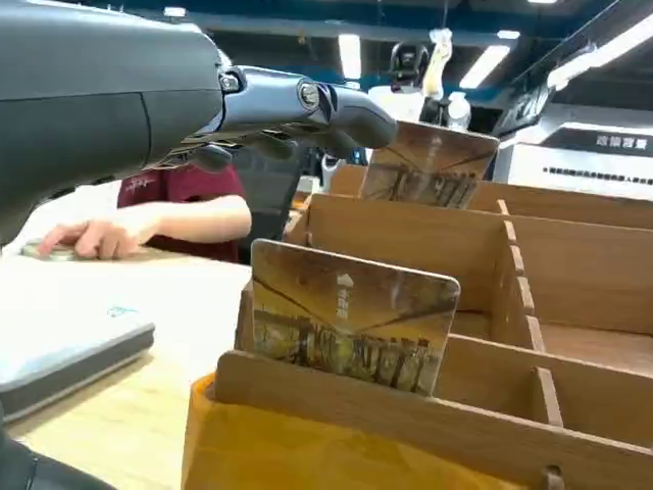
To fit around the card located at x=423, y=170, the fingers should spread 2.3 inches.
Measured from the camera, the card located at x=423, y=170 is 9.1 inches away.
